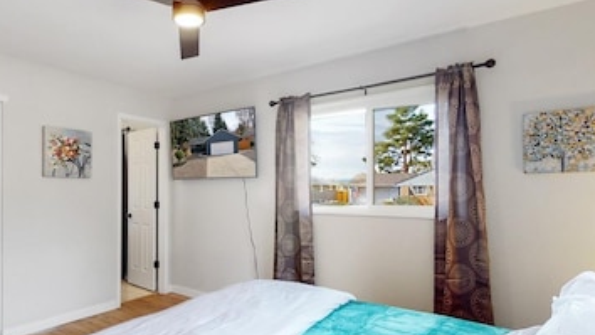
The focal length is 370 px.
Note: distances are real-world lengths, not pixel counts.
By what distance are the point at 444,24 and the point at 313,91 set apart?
1124 millimetres

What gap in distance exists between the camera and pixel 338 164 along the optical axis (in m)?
3.55

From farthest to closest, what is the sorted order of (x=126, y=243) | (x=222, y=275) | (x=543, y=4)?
(x=126, y=243) > (x=222, y=275) > (x=543, y=4)

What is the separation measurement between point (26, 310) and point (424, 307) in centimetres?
333

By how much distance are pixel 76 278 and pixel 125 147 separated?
2.10 metres

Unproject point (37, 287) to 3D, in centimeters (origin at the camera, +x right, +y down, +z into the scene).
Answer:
(-237, 108, 293)

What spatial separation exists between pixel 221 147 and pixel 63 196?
1670mm

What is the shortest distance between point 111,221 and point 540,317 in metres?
3.66

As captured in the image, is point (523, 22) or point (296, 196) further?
point (296, 196)

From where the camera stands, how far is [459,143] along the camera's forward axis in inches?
115

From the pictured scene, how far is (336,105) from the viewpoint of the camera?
348 centimetres

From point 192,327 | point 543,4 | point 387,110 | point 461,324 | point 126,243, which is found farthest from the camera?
point 126,243

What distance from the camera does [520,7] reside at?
281 cm

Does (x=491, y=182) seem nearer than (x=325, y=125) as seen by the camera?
Yes

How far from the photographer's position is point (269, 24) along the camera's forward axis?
8.98 ft

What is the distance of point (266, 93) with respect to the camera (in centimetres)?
381

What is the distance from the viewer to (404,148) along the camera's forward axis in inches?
129

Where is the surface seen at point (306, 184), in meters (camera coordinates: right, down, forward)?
(0.03, 0.16, 3.47)

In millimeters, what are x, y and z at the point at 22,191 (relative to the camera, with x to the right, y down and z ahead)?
(-2445, 206, 2881)

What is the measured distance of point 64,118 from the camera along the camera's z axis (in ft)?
10.6

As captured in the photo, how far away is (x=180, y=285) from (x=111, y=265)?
0.94 meters

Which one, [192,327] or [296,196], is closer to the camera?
[192,327]

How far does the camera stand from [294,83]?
3.67 metres
